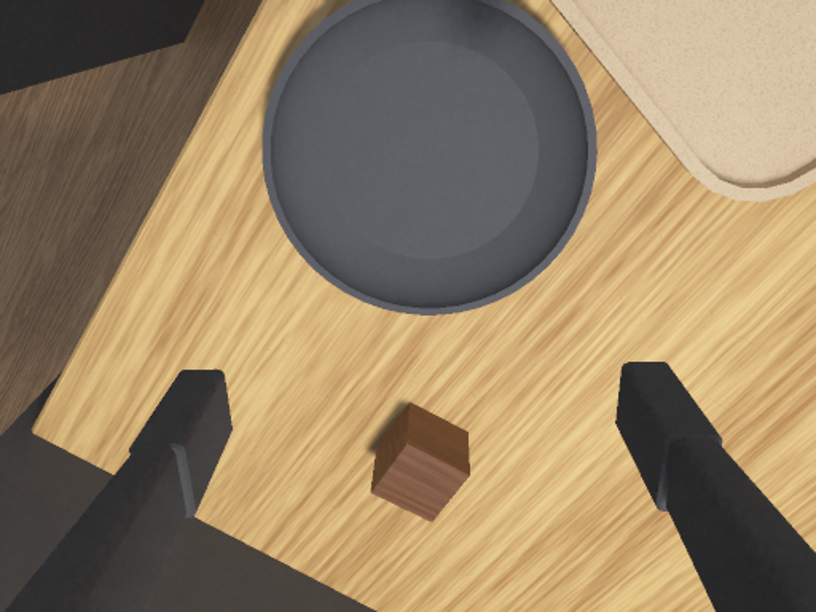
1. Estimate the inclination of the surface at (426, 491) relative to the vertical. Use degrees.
90°
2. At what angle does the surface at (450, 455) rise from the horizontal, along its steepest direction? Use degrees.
89°
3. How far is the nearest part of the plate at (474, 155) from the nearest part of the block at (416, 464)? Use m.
0.062 meters
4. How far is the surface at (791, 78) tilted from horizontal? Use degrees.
0°
